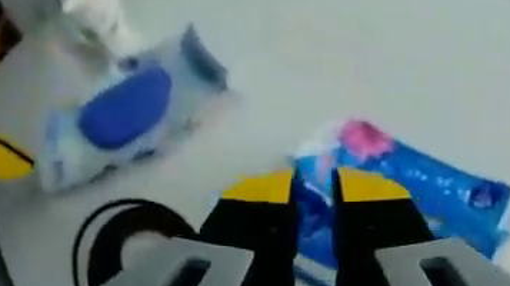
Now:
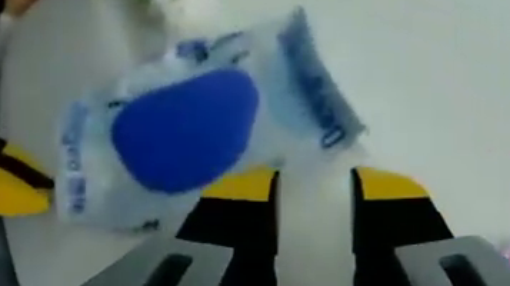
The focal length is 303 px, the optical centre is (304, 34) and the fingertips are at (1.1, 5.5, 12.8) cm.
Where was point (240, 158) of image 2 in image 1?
[162, 118]
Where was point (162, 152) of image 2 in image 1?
[114, 124]
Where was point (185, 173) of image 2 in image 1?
[129, 133]
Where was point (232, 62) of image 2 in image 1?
[152, 63]
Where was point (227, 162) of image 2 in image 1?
[155, 121]
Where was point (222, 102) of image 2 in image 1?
[148, 88]
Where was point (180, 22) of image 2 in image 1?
[117, 50]
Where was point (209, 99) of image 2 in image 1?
[140, 88]
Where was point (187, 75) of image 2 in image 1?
[125, 77]
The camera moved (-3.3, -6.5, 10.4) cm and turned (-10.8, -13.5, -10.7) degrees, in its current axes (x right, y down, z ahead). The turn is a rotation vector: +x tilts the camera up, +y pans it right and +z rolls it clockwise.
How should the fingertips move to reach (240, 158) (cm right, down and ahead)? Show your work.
Match in image 1: (162, 118)
Lens distortion: large, but it has little effect on this depth
Without the rotation = (162, 118) rotated by (10.8, 13.5, 10.7) degrees = (237, 36)
Parallax in y = 36 - 158 = -122 px
Pixels from centre = 36 - 34 = 2 px
Depth = (focal length * move down - pixels from centre * move ahead) / parallax = (303 * (-6.5) - 2 * 10.4) / (-122) = (-1969.5 - 20.8) / (-122) = -1990.3 / (-122) = 16.3 cm
Right of the camera ~ -3.7 cm
Down from the camera ~ 7.2 cm
Offset = (right, down, depth) - fingertips = (-3.7, 7.2, 16.3) - (1.1, 5.5, 12.8) = (-4.8, 1.7, 3.5) cm
Between the fingers? no
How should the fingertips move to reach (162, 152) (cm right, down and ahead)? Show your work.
Match in image 1: (114, 124)
Lens distortion: large, but it has little effect on this depth
Without the rotation = (114, 124) rotated by (10.8, 13.5, 10.7) degrees = (199, 33)
Parallax in y = 33 - 152 = -119 px
Pixels from centre = 33 - 34 = -1 px
Depth = (focal length * move down - pixels from centre * move ahead) / parallax = (303 * (-6.5) - (-1) * 10.4) / (-119) = (-1969.5 - (-10.4)) / (-119) = -1959.1 / (-119) = 16.5 cm
Right of the camera ~ -8.9 cm
Down from the camera ~ 7.4 cm
Offset = (right, down, depth) - fingertips = (-8.9, 7.4, 16.5) - (1.1, 5.5, 12.8) = (-10.0, 1.9, 3.7) cm
Between the fingers? no
